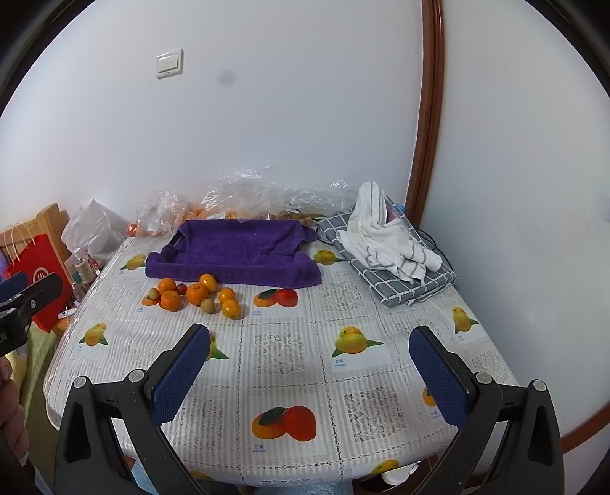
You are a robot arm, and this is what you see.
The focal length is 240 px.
**How far away from the viewer does the spot at pixel (326, 194) sit, in centimeters? Round it.**
60 centimeters

**Not the pixel distance, the real one: how far is the spot at pixel (270, 312) from the spot at pixel (240, 171), in centimeters? Round it.**
42 centimeters

**Please report the distance between the lens and the spot at pixel (270, 312). Use centimeters. Round it.**
41 centimeters

**how far is the spot at pixel (252, 178) from the spot at pixel (391, 263) in real life
Use centimeters. Round it.**
43 centimeters

**How far is the spot at pixel (252, 178) from where the picture was taken, in centimeters? Round it.**
61 centimeters

**Quick one: depth of the spot at pixel (493, 273), in centimeters? Round it.**
44 centimeters

